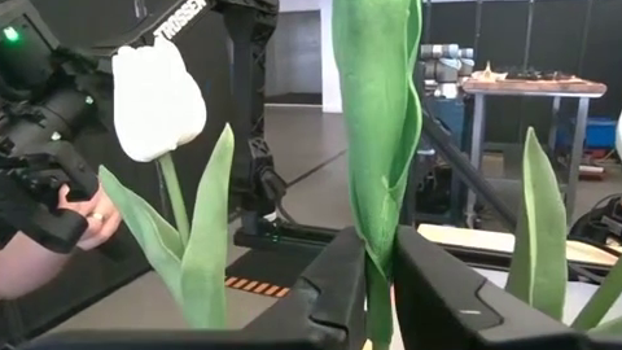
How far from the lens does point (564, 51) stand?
12.154 feet

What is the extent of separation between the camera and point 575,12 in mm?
3644

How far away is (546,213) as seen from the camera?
106mm

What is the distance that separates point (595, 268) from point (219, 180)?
22.80 inches

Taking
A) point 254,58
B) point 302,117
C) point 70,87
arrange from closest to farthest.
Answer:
point 70,87
point 254,58
point 302,117

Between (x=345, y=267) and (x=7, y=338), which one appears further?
(x=7, y=338)

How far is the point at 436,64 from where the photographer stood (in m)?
2.399

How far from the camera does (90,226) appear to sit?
0.406 metres

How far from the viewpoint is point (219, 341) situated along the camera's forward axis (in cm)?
3.5

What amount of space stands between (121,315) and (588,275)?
1.934 metres

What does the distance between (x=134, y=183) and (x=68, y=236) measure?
1.910m

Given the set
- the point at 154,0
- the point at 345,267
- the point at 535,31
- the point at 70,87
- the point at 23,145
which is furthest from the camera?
the point at 535,31

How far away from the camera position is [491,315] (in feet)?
0.199

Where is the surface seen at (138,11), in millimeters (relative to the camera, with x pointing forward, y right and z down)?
(2106, -847, -808)

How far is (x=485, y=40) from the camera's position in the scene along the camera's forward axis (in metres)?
3.955

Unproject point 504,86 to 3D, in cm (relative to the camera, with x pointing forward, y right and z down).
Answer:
(233.7, 112.2, -51.3)

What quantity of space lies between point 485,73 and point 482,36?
164.0 centimetres

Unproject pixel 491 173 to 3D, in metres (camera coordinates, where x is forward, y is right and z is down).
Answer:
(2.715, 1.209, -0.013)

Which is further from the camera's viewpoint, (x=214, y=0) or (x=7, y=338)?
(x=7, y=338)

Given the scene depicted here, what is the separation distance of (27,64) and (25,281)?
10.96 inches

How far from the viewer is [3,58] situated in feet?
1.219

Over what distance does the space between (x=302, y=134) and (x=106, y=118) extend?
4660 millimetres

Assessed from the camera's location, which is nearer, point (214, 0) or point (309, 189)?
point (214, 0)
